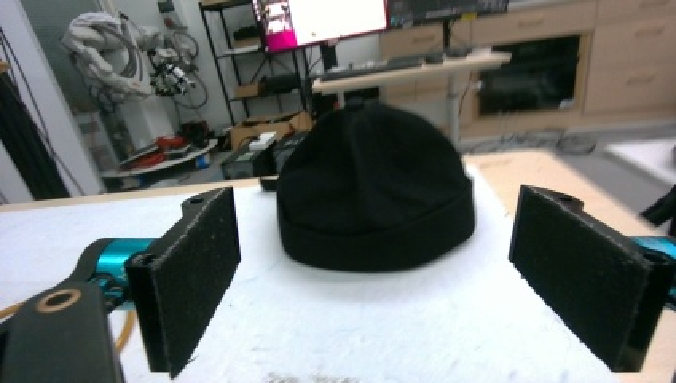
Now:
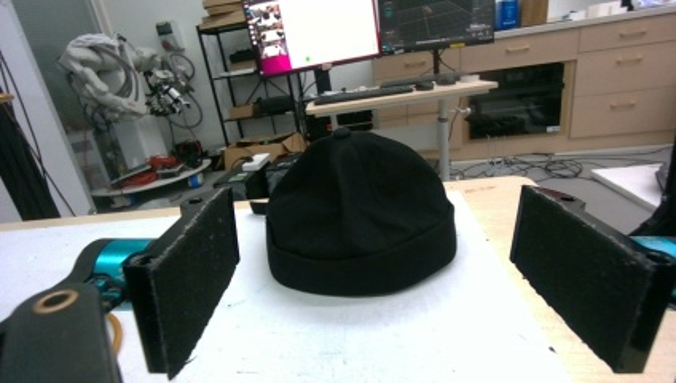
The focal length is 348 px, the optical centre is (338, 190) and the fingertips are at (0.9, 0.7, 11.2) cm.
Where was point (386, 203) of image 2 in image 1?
[402, 177]
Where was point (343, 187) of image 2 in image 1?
[357, 161]
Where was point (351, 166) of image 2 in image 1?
[365, 139]
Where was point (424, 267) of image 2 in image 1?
[444, 242]
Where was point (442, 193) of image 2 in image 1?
[459, 167]
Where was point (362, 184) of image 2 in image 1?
[377, 157]
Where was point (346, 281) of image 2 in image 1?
[362, 257]
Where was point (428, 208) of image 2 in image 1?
[445, 181]
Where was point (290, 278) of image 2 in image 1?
[304, 254]
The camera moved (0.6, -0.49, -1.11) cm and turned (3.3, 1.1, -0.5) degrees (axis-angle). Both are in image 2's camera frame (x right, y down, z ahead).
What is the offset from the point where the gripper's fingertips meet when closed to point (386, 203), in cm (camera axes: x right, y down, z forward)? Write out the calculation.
Same point in image 1: (402, 177)
Lens distortion: small
With the camera's turn undone = (402, 177) rotated by (-3.3, -1.1, 0.5) degrees = (395, 198)
Disparity in x = 395 - 386 = 9 px, too small to triangulate
Estimated depth: about 29.5 cm
Right of the camera = (x - centre x) * depth / focal length = (386 - 338) * 29.5 / 348 = 4.1 cm
Down from the camera = (y - centre y) * depth / focal length = (203 - 190) * 29.5 / 348 = 1.1 cm
From the fingertips = (right, down, depth) - fingertips = (4.1, 1.1, 29.5) - (0.9, 0.7, 11.2) = (3.2, 0.4, 18.3) cm
Would the fingertips close on that exact spot? no
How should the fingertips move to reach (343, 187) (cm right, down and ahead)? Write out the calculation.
Same point in image 1: (357, 161)
Lens distortion: small
With the camera's turn undone = (357, 161) rotated by (-3.3, -1.1, 0.5) degrees = (350, 181)
Disparity in x = 350 - 343 = 7 px, too small to triangulate
Estimated depth: about 28.9 cm
Right of the camera = (x - centre x) * depth / focal length = (343 - 338) * 28.9 / 348 = 0.4 cm
Down from the camera = (y - centre y) * depth / focal length = (187 - 190) * 28.9 / 348 = -0.2 cm
From the fingertips = (right, down, depth) - fingertips = (0.4, -0.2, 28.9) - (0.9, 0.7, 11.2) = (-0.5, -0.9, 17.7) cm
Would the fingertips close on that exact spot? no
